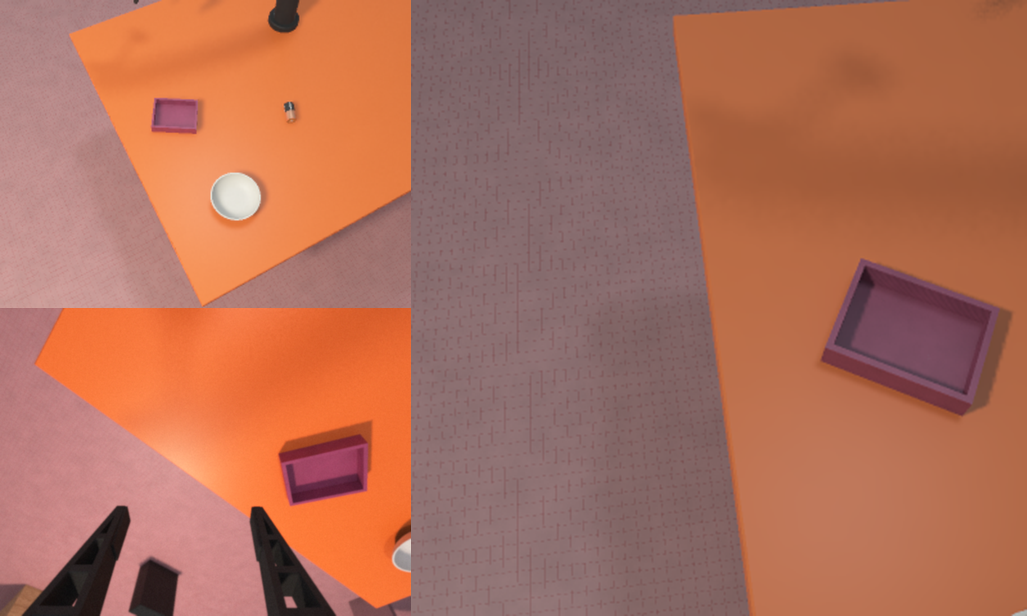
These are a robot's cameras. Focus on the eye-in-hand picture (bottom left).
How far is point (30,313) from me, looking through this camera? (Unit: meters) Leave out the unit.
0.896
If I drew a straight line from point (246,594) to the tray at (325,470), how long would it be? (Unit: meters) Leave out the unit.
1.669
How far from the camera would you say the tray at (325,470) is? (Unit: meters) Leave out the unit.
0.415
Check: point (250,544) nearer than 2 meters to camera?
yes
Is it point (363,542) or point (349,375) that's closer to the camera?
point (349,375)
Tell me how far into the scene point (246,594) sits, measured from the camera. (Unit: meters) Leave out the unit.
1.830
Between point (30,313) and point (349,375), how far is it? (Unit: meters) Leave out the unit.
1.013
Which one's further back, point (171,584) or point (383,369)?
point (171,584)
